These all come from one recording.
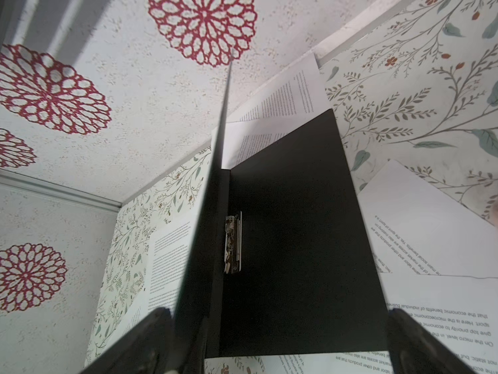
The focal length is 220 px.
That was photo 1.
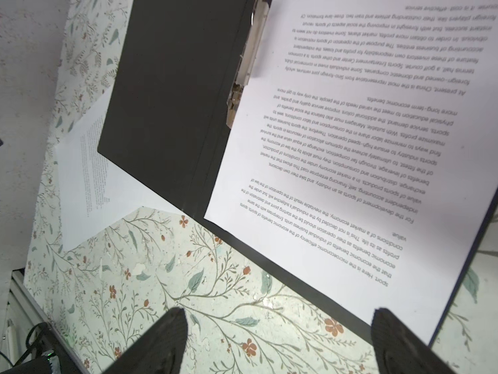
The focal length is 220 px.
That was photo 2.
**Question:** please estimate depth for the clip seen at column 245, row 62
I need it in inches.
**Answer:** approx. 8.1in

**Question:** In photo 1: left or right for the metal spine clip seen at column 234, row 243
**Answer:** left

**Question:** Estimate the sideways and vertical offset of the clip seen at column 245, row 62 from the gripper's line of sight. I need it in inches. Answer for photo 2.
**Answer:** 1.1in to the left, then 3.8in up

